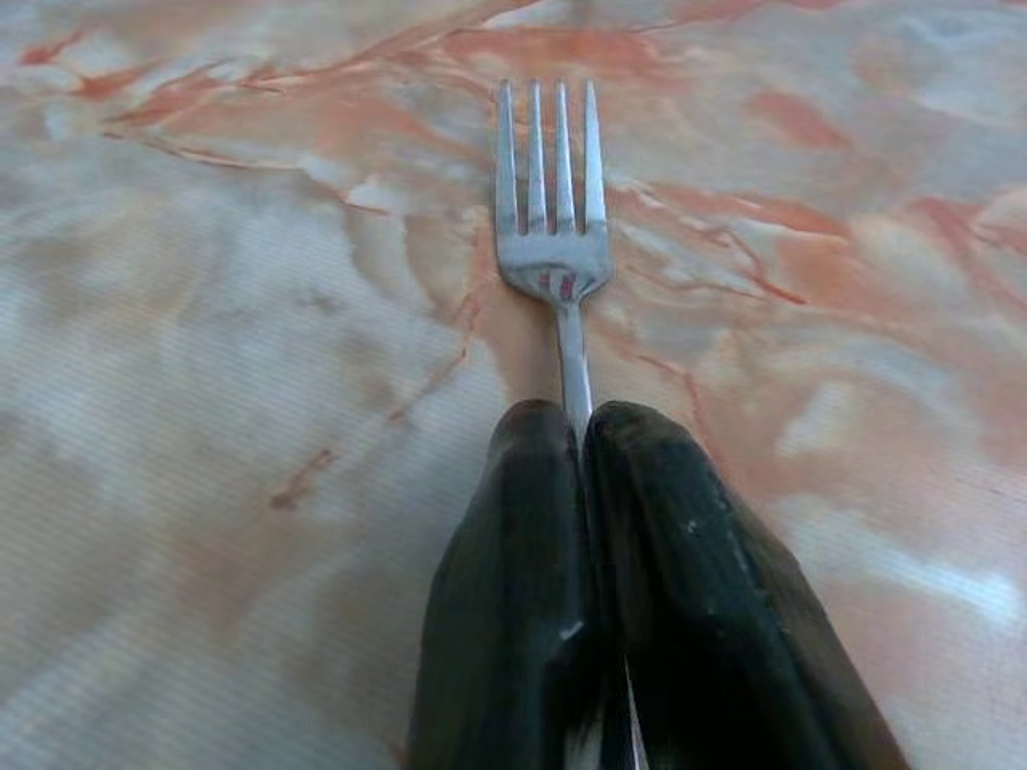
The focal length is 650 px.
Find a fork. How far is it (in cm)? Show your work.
Position in the image: (557, 263)
Edges: (500, 266), (608, 257)
Size in the image = √((608 − 500)² + (266 − 257)²) = 108 px
Physical size ≈ 2.2 cm
Distance = focal length × physical size ÷ size in the image = 650 × 2.2 ÷ 108 = 13.2 cm
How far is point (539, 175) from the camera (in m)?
0.145
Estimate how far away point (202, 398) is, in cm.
11.3
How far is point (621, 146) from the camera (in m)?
0.156
